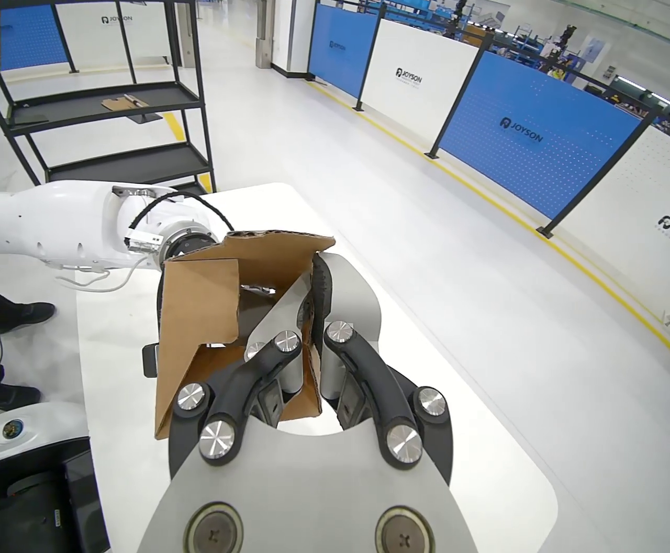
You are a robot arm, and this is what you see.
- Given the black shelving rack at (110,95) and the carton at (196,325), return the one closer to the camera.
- The carton.
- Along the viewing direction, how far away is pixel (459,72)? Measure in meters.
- About 2.36 m.
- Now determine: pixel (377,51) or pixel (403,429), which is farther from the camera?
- Pixel (377,51).
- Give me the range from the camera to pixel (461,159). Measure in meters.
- About 2.63 m.
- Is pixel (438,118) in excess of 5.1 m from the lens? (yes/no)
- No.
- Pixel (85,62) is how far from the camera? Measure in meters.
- About 2.55 m.
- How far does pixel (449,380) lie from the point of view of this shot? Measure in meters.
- About 0.48 m.
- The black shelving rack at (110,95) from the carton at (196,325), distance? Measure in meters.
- About 1.51 m.
